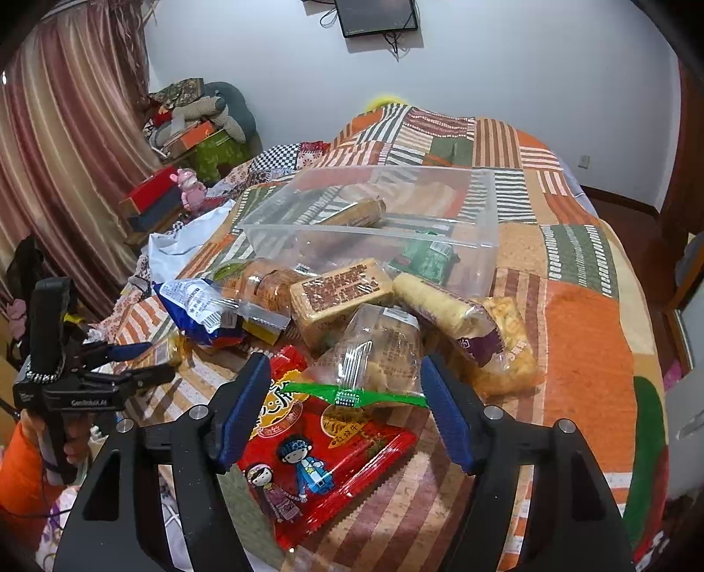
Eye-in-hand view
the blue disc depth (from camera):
No blue disc in view.
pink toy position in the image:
(191, 186)
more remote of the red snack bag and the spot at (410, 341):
The spot at (410, 341).
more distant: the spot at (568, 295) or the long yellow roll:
The spot at (568, 295).
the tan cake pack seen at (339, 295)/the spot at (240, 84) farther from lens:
The spot at (240, 84).
